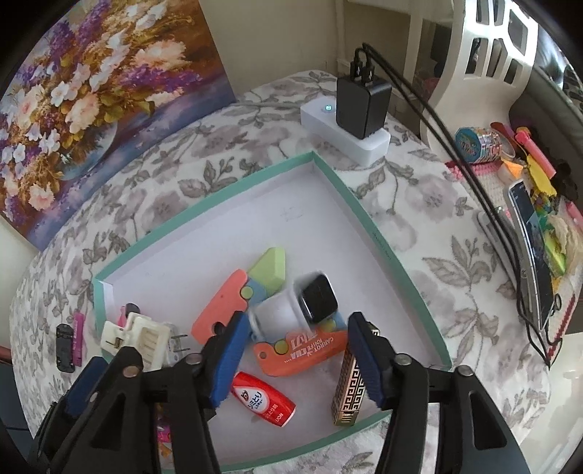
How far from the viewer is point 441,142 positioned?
0.123m

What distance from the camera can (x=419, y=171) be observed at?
0.224 metres

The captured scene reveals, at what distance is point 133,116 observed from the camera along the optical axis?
9.44 inches

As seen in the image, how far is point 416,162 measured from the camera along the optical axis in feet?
0.753

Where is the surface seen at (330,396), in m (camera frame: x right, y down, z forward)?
(0.028, 0.113, 0.154)

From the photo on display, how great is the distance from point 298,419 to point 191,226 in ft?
0.687

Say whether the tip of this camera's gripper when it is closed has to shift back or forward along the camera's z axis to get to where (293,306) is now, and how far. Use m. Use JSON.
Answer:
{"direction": "forward", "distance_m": 0.023}

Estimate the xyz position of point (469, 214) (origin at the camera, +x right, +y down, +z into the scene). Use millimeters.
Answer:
(201, -49, 199)

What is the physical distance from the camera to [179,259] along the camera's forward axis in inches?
8.31

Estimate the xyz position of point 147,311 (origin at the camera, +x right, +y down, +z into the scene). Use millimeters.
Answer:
(-157, 58, 195)

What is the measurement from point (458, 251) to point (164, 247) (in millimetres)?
313

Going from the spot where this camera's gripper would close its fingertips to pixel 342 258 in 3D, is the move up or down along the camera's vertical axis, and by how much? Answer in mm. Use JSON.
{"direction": "up", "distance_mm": 35}

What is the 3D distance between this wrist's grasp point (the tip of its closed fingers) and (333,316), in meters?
0.040

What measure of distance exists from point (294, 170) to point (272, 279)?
113 millimetres

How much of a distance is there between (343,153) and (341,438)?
280 mm

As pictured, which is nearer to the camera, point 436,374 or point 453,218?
point 436,374

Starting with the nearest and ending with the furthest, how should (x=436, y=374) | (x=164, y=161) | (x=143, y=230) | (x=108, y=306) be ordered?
(x=436, y=374) → (x=108, y=306) → (x=143, y=230) → (x=164, y=161)

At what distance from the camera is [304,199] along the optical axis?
218mm

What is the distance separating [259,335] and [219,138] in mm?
269

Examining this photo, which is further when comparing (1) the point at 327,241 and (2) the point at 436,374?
(1) the point at 327,241

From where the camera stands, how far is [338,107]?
194mm

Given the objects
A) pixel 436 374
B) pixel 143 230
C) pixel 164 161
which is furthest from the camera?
pixel 164 161

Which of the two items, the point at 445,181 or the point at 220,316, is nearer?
the point at 220,316

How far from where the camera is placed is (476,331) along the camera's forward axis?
0.510 feet

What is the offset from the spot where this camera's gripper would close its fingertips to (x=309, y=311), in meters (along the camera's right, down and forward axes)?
(0.009, 0.001, 0.023)

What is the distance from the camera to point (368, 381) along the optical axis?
2.79 inches

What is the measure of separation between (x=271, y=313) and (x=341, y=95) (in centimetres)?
21.1
